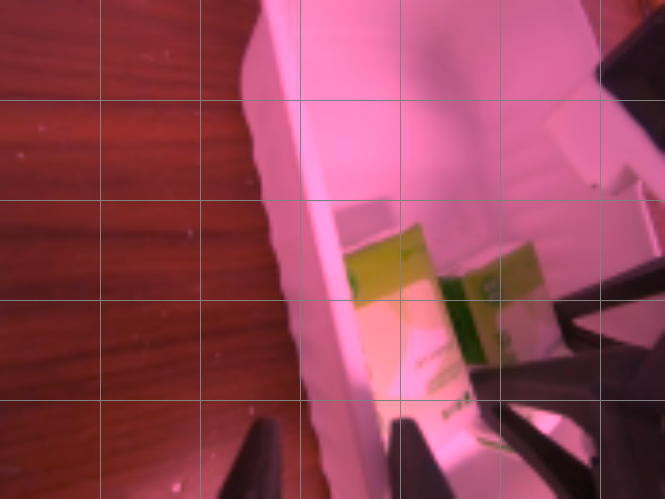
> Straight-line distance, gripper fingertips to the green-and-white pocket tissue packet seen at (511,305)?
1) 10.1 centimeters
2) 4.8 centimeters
1)
